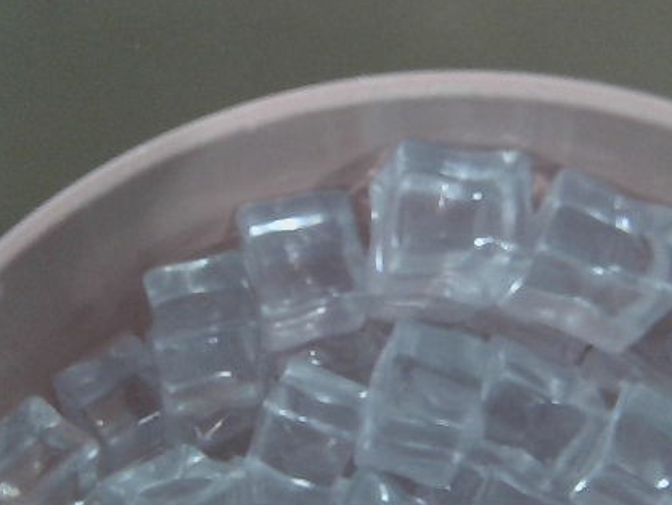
Give the depth of the point at (434, 258) relative to the camera. -> 0.145 m
Determine whether the point at (663, 435) is positioned farther from the camera than the point at (650, 63). True or false? -> False
Seen from the camera, which is farther off, the point at (224, 256) or the point at (50, 343)? -> The point at (50, 343)
Along the camera's depth axis, how much farther is the point at (245, 16) than the point at (481, 502)? -> 0.058 m
